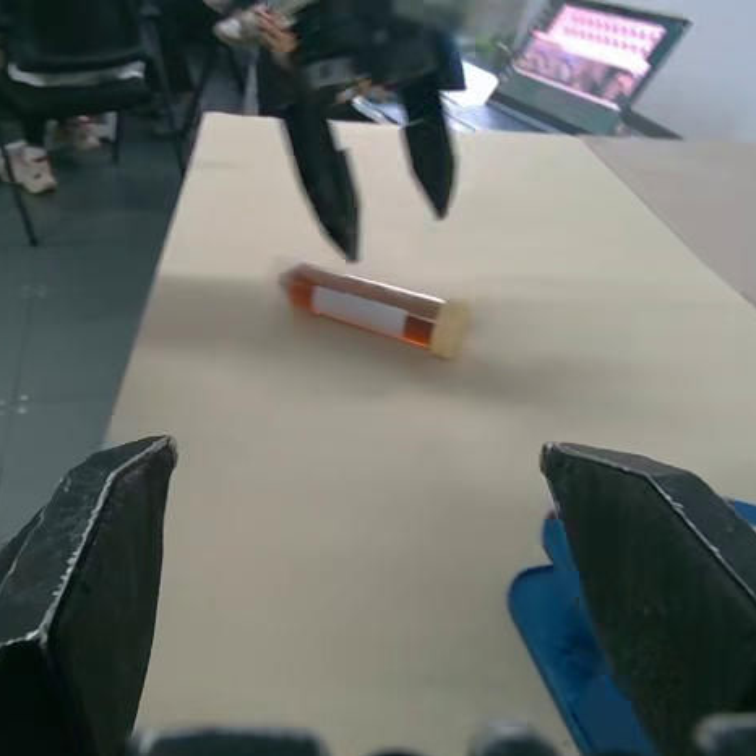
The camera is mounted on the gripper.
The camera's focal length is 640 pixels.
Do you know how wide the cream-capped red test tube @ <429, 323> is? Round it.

3 cm

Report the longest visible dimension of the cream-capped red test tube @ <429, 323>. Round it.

10 cm

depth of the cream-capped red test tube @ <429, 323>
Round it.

33 cm

